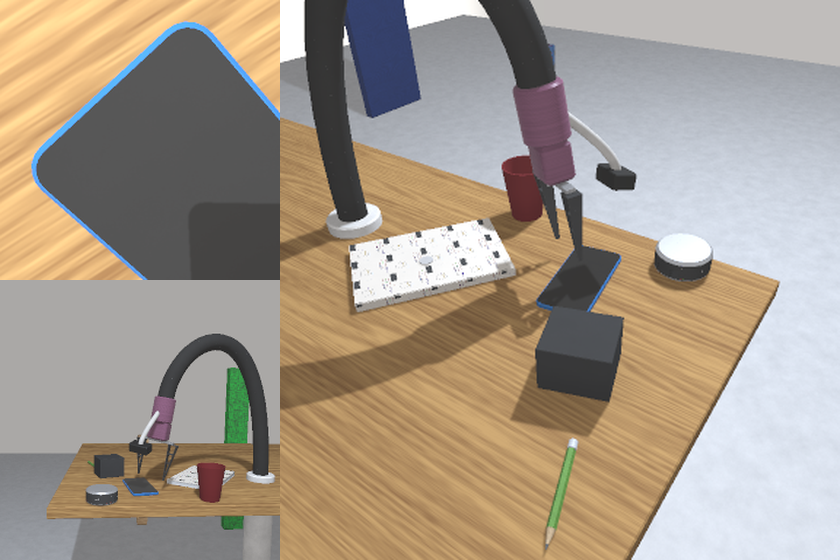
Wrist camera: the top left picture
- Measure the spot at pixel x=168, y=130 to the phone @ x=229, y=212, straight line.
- Straight line: 3.7 cm.
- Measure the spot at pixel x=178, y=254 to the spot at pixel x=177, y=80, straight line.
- Straight line: 6.2 cm.
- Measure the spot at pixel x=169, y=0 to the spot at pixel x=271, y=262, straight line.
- Straight line: 10.1 cm.
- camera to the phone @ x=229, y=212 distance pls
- The phone @ x=229, y=212 sits about 12.3 cm away.
